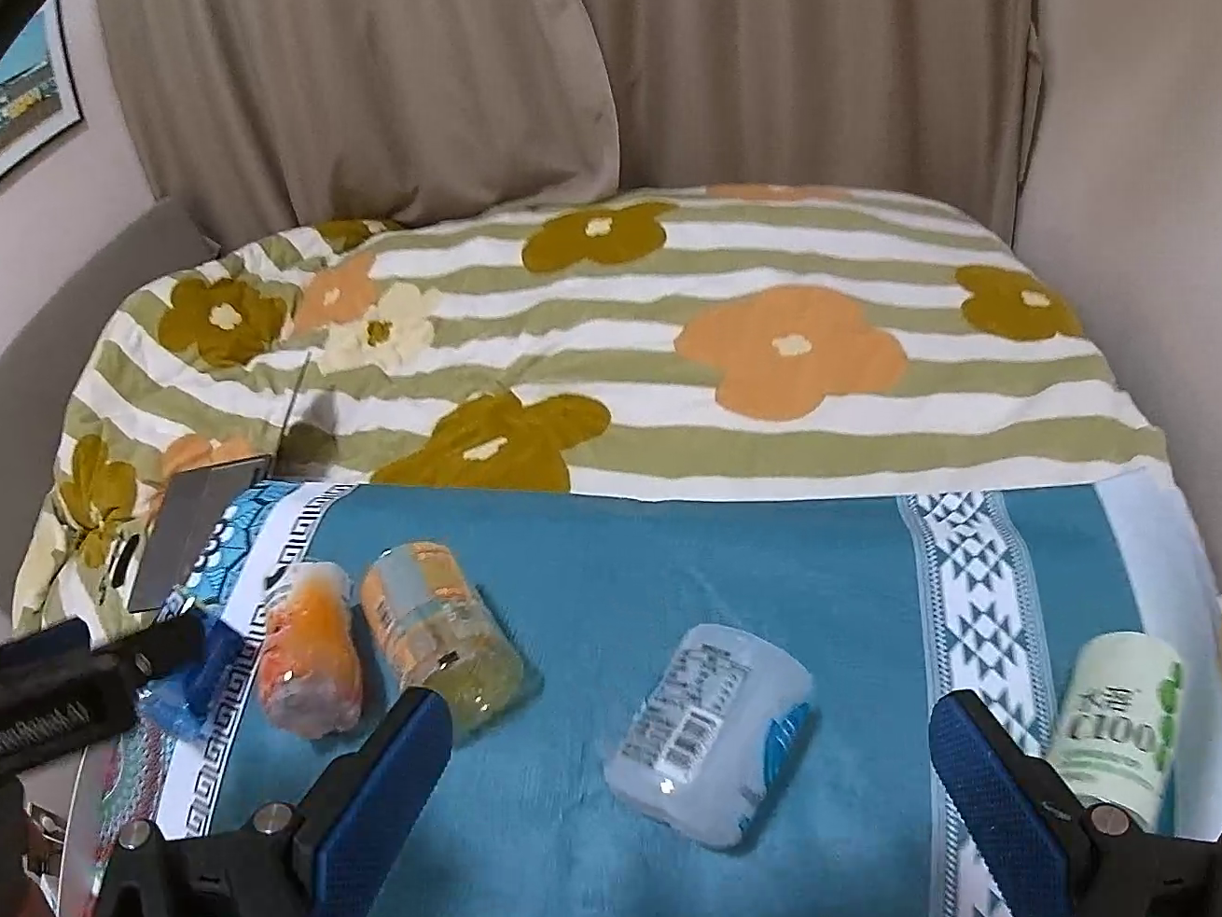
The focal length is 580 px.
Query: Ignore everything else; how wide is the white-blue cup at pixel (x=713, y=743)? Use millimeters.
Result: 56 millimeters
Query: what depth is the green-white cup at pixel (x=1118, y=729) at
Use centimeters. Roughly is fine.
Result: 17 centimeters
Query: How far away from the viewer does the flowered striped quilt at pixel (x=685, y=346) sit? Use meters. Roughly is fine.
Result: 0.71 meters
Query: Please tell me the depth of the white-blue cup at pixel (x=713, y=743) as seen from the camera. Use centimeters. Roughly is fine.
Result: 19 centimeters
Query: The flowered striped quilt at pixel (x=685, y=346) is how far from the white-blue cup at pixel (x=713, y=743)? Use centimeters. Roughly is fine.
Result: 60 centimeters
